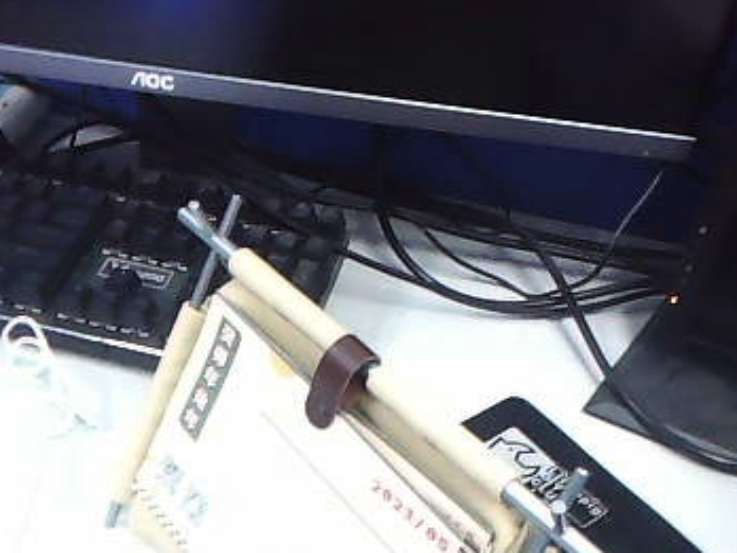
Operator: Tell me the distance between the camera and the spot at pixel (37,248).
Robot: About 570 mm.
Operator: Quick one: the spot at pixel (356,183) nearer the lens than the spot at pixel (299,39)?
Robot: Nope.
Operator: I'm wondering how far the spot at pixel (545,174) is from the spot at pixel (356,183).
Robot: About 140 mm.
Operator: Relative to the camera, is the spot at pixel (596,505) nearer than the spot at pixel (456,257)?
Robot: Yep.
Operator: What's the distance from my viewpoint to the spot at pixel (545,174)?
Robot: About 717 mm.
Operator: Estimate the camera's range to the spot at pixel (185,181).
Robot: About 631 mm.
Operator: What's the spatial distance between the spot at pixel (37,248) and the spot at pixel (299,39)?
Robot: About 198 mm.
